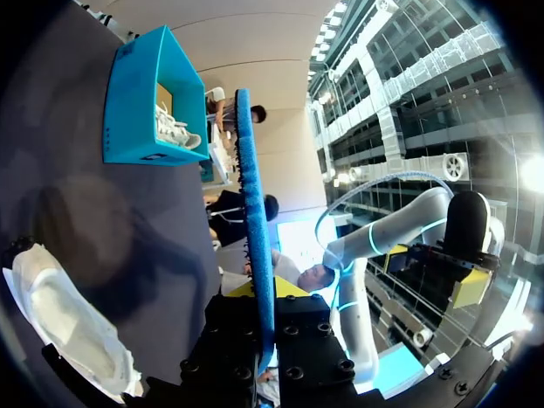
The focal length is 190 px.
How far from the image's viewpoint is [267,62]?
1775 millimetres

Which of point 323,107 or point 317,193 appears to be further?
point 323,107

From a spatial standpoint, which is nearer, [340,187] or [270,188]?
[270,188]

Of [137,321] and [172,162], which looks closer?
[137,321]

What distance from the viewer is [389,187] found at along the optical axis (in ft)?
16.111

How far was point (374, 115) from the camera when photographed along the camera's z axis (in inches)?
161.69

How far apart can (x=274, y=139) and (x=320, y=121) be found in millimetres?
5199

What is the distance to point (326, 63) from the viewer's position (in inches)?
200.73

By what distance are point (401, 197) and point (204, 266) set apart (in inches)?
219.00

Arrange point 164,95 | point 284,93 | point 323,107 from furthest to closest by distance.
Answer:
point 323,107 → point 284,93 → point 164,95

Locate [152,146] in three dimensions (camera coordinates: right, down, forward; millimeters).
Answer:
(-207, -101, 261)

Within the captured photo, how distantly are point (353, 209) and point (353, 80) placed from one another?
479.4cm

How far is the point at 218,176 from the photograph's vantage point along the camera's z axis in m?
2.111

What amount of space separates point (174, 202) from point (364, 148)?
243.67 inches

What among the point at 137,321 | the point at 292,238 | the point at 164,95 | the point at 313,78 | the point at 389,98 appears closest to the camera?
the point at 137,321

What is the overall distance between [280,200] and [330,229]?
74.1 centimetres

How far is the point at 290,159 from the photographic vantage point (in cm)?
240.1

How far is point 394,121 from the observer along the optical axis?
3535mm

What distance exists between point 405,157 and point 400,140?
0.496m

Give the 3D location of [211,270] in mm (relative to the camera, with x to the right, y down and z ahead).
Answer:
(-311, 343, 877)

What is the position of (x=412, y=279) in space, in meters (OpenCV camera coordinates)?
(4.267, 2.251, 4.045)

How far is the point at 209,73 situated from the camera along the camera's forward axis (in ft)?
6.008

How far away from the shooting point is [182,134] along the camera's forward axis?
0.443 metres
